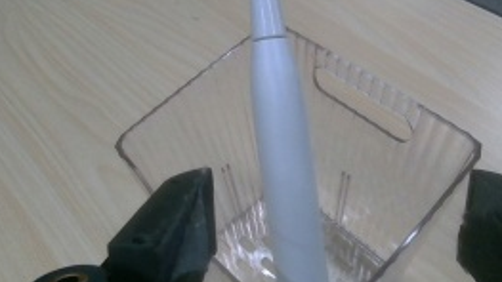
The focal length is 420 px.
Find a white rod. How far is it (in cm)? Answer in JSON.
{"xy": [277, 100], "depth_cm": 17.2}
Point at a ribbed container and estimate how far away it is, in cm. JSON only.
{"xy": [396, 155], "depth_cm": 18.0}
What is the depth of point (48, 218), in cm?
26.2
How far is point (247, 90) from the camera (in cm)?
20.1
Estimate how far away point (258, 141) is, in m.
0.18
